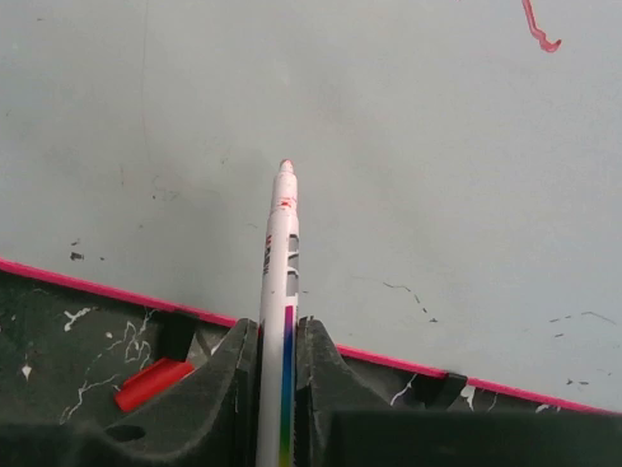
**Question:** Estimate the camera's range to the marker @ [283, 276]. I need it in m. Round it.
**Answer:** 0.15 m or so.

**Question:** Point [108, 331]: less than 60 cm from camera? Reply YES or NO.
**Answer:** YES

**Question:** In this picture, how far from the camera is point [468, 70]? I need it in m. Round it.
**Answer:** Roughly 0.21 m.

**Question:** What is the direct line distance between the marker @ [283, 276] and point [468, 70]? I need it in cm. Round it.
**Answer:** About 12 cm, straight-line.

